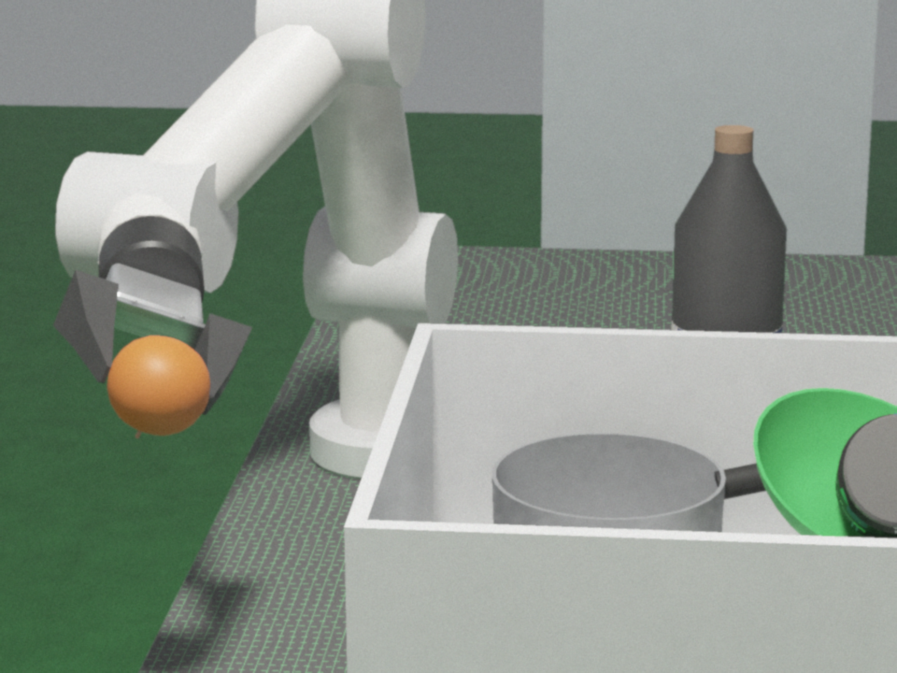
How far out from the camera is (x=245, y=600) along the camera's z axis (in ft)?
5.381

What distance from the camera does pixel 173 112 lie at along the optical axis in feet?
20.169

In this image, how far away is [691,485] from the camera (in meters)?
1.666

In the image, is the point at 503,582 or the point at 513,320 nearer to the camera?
the point at 503,582

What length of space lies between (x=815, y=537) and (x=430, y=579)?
0.233 meters

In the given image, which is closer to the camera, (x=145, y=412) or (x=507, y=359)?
(x=145, y=412)

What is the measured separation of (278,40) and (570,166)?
198.4 centimetres

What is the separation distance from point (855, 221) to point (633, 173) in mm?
371

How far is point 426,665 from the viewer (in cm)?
136.4

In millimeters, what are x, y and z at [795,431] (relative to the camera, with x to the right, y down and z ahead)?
(250, 68, 1594)

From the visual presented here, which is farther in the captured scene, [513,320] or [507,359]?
[513,320]

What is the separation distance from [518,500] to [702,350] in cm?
21.7

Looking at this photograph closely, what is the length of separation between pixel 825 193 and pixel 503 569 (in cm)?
236.4

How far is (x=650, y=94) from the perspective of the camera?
3577 mm

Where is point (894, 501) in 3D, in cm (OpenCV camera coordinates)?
(29.5, 10.9, 146.6)

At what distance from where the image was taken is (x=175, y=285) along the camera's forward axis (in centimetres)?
155.1

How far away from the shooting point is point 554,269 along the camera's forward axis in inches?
96.50

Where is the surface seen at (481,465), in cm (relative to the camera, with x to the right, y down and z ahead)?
(2.6, 10.2, 173.7)

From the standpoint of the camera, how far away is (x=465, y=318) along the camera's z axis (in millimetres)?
2286

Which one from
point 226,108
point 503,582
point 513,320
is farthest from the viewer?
point 513,320

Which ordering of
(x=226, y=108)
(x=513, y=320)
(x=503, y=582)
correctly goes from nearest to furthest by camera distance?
1. (x=503, y=582)
2. (x=226, y=108)
3. (x=513, y=320)

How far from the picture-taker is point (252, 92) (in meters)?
1.656

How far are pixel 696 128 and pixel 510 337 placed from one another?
194.8 cm
